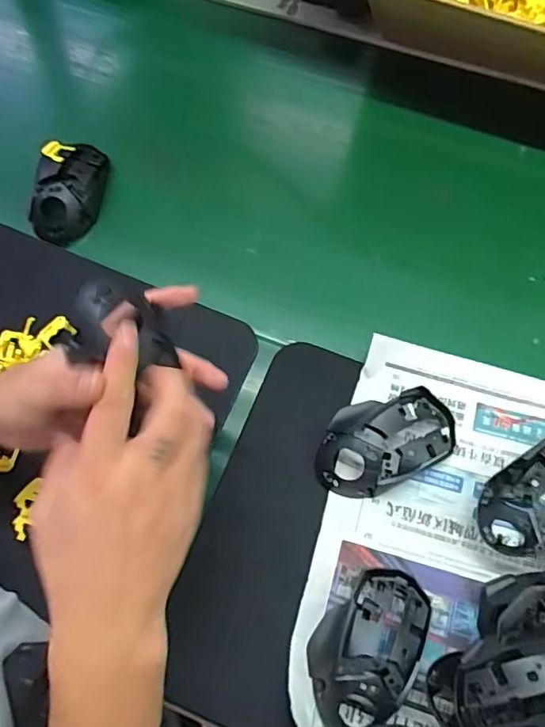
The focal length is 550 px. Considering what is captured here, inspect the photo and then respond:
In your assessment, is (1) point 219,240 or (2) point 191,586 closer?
(2) point 191,586

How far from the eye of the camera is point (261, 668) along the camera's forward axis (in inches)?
16.68

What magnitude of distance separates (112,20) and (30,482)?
1.858 feet

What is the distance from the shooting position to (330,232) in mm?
551

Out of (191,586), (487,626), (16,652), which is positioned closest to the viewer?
(16,652)

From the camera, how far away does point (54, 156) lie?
1.830 ft

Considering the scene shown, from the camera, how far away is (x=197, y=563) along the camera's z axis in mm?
459

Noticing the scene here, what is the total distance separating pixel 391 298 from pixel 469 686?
0.320 meters

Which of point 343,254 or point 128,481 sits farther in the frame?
point 343,254

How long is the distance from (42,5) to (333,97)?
1.366 feet

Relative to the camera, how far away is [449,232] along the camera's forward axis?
552 mm

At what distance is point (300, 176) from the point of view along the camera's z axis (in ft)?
1.893

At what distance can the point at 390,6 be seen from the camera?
19.88 inches

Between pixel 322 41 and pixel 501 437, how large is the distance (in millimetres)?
493

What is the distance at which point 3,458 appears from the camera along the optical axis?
464 mm

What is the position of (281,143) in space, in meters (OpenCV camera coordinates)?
(0.010, -0.237, 0.592)

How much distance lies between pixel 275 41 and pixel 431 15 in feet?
0.703

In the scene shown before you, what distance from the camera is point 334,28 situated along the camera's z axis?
644 mm

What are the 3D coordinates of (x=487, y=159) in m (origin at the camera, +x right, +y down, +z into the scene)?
(0.229, -0.217, 0.584)

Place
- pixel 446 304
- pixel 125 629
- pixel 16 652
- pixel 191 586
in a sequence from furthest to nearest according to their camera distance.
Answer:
pixel 446 304 → pixel 191 586 → pixel 16 652 → pixel 125 629

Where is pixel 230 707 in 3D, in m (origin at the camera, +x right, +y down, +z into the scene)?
(-0.032, 0.256, 0.409)

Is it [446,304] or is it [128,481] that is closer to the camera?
[128,481]

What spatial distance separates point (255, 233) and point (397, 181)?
16.0 centimetres
